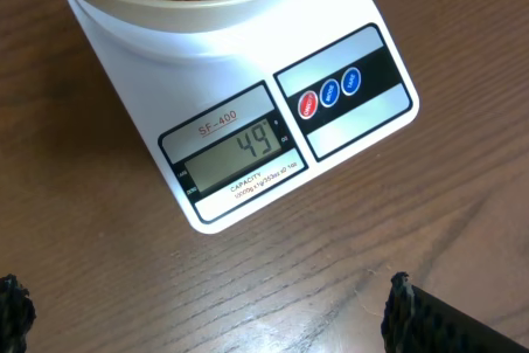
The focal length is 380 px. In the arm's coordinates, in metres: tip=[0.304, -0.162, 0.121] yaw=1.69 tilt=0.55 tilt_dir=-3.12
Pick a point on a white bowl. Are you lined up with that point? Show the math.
White bowl: pixel (169, 16)
Spot straight below the gripper: (195, 250)
Offset right in the picture ~ -0.013 m
Offset up in the picture ~ 0.093 m
Picture right, in the arm's axes = (cos(yaw), sin(yaw)) = (cos(1.69), sin(1.69)) = (-0.119, 0.993)
Picture up, in the arm's axes = (-sin(yaw), cos(yaw)) = (-0.993, -0.119)
Move = offset right * picture right + offset up * picture up = -0.013 * (-0.119, 0.993) + 0.093 * (-0.993, -0.119) = (-0.091, -0.024) m
New position = tip + move = (0.304, -0.162) + (-0.091, -0.024) = (0.213, -0.186) m
Length of the move = sqrt((-0.091)**2 + (-0.024)**2) = 0.094 m
Lined up (within 0.02 m)? 0.094 >= 0.02, so no
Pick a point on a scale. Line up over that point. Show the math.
Scale: pixel (260, 98)
Spot straight below the gripper: (195, 250)
Offset right in the picture ~ 0.035 m
Offset up in the picture ~ 0.085 m
Picture right, in the arm's axes = (cos(yaw), sin(yaw)) = (cos(1.69), sin(1.69)) = (-0.119, 0.993)
Picture up, in the arm's axes = (-sin(yaw), cos(yaw)) = (-0.993, -0.119)
Move = offset right * picture right + offset up * picture up = 0.035 * (-0.119, 0.993) + 0.085 * (-0.993, -0.119) = (-0.089, 0.025) m
New position = tip + move = (0.304, -0.162) + (-0.089, 0.025) = (0.215, -0.137) m
Length of the move = sqrt((-0.089)**2 + 0.025**2) = 0.092 m
Lined up before moving (within 0.02 m)? 0.092 >= 0.02, so no
